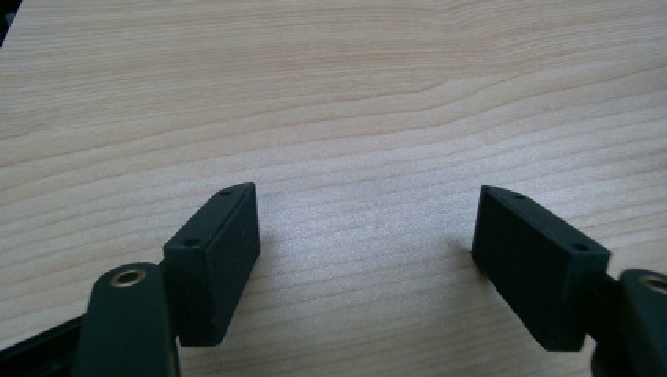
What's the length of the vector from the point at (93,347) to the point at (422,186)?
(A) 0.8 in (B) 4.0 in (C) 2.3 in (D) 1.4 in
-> (B) 4.0 in
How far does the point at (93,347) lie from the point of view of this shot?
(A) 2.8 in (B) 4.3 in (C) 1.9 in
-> (C) 1.9 in
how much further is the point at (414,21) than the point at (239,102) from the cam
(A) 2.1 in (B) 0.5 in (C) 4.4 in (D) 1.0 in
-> (D) 1.0 in
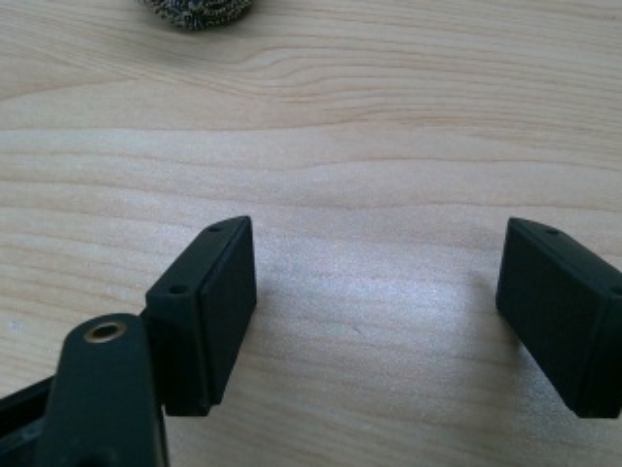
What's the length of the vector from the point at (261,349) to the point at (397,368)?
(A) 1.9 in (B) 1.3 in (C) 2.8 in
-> (B) 1.3 in
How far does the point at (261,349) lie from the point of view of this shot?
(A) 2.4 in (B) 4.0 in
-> (B) 4.0 in
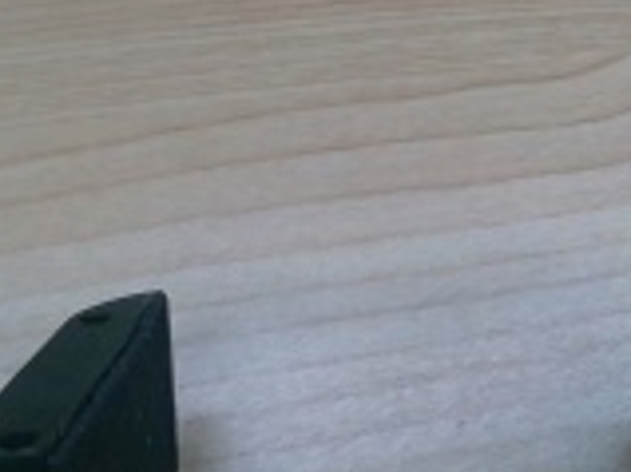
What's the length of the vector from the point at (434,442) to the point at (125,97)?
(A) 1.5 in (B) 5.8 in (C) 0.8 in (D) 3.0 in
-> (D) 3.0 in
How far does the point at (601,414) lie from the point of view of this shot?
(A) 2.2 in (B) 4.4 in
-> (B) 4.4 in
